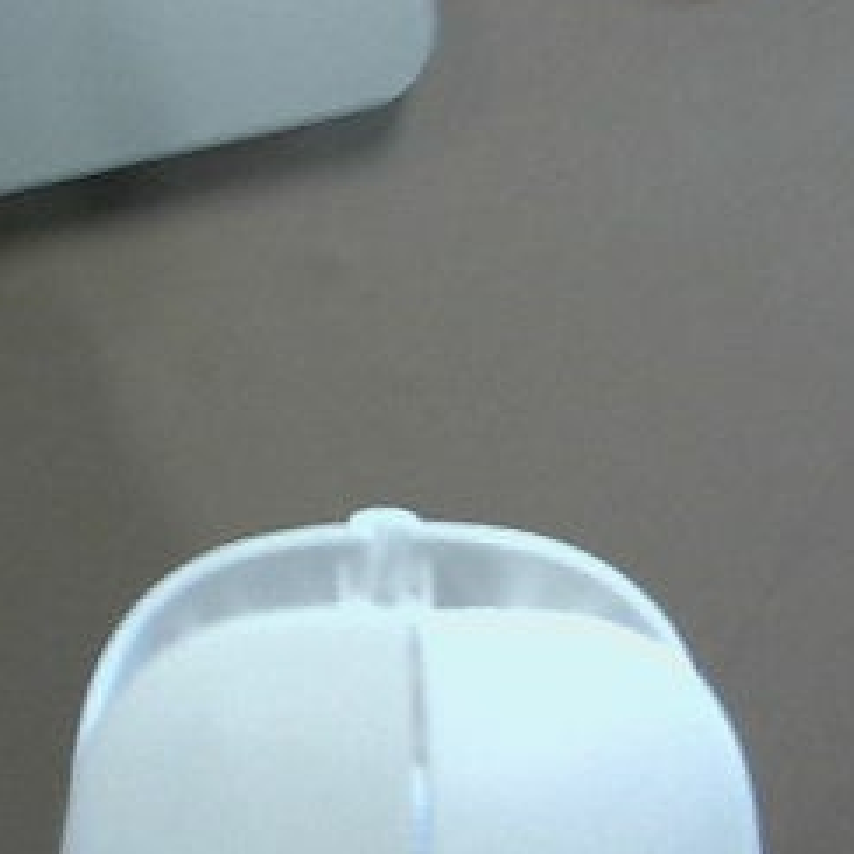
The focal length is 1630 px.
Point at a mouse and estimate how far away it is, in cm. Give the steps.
Pixel: (411, 771)
Edges: (71, 766), (747, 766)
Size in pixels = 747 - 71 = 676 px
Physical size ≈ 6.0 cm
Depth = focal length × physical size / size in pixels = 1630 × 6.0 / 676 = 14.5 cm
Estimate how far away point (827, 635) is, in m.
0.242
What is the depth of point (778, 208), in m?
0.249
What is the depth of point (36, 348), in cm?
23.2
